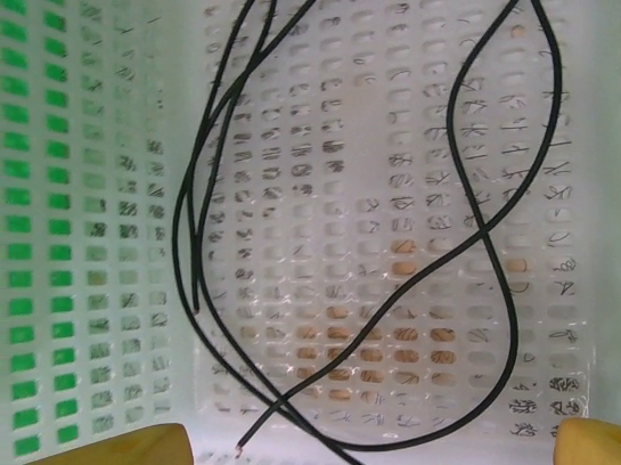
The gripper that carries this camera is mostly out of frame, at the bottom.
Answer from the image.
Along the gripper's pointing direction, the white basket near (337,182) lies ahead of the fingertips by 132 mm.
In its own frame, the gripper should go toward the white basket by 14 mm to the left and 23 mm up.
